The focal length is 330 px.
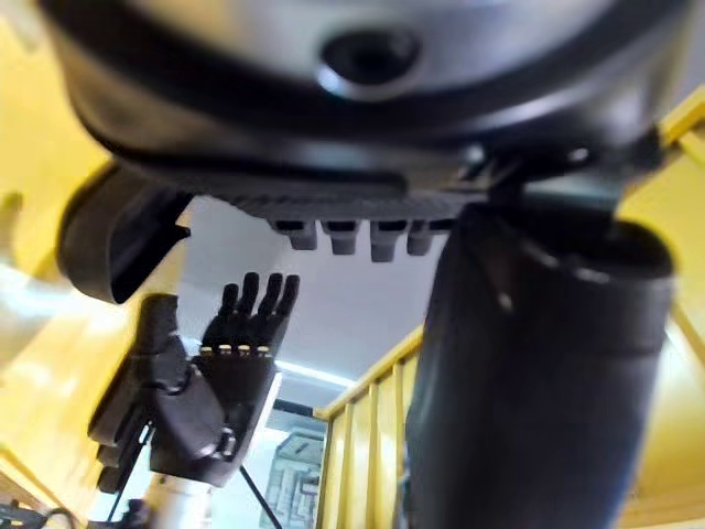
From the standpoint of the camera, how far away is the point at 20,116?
17.2 cm

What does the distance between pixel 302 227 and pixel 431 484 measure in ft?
0.230

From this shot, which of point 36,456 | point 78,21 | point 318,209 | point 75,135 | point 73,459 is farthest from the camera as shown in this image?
point 73,459

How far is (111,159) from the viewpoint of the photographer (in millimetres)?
289

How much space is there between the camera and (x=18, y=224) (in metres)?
0.200

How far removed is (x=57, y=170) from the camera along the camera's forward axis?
22.1cm

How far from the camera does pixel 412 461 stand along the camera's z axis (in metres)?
0.066

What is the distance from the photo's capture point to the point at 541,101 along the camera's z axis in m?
0.044

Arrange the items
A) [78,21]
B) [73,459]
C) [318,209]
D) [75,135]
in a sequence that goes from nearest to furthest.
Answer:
1. [78,21]
2. [318,209]
3. [75,135]
4. [73,459]

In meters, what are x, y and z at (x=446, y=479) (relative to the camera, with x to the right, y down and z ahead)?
(0.014, 0.035, 0.059)

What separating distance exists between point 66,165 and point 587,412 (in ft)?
1.050

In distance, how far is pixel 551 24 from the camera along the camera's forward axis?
39mm

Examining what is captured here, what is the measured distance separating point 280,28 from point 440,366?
0.056m

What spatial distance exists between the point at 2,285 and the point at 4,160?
3.21 inches

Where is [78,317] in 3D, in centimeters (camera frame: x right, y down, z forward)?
(-28.9, 3.5, 32.7)

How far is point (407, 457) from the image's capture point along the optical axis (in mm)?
70

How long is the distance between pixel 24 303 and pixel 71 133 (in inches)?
4.91

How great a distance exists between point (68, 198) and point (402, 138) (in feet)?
0.995

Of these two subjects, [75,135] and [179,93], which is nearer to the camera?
[179,93]

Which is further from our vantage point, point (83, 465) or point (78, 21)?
point (83, 465)

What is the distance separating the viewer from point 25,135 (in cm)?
18.1

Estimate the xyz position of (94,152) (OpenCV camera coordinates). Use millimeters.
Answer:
(-216, -103, 257)

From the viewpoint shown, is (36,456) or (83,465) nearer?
(36,456)
